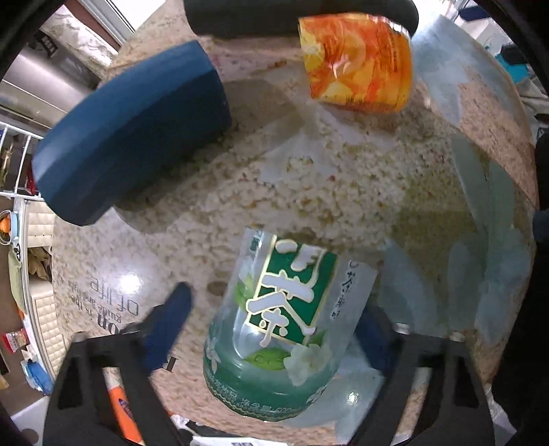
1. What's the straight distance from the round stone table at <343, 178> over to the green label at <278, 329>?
The green label at <278, 329> lies at a distance from the round stone table at <343, 178> of about 0.096 meters.
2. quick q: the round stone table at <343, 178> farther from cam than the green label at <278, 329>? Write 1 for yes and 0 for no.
1
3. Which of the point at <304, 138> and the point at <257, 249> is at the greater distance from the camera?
Comparing the point at <304, 138> with the point at <257, 249>, the object at greater depth is the point at <304, 138>.
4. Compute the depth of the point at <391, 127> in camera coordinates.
The depth at the point at <391, 127> is 0.119 meters.
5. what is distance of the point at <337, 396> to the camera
Looking through the camera, the point at <337, 396> is about 0.120 meters away.
